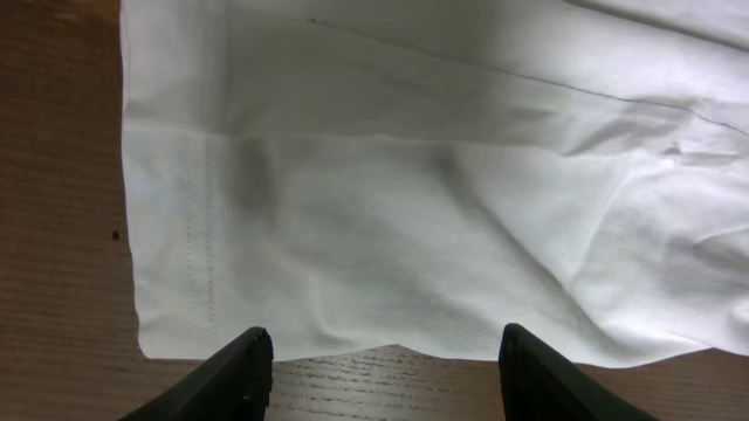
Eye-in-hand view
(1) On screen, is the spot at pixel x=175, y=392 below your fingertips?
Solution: Yes.
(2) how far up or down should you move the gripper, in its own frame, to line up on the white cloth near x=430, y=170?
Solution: Up: 1.0 in.
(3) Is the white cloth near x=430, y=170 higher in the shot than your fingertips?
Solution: Yes.
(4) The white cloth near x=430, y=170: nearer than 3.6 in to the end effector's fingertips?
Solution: Yes.
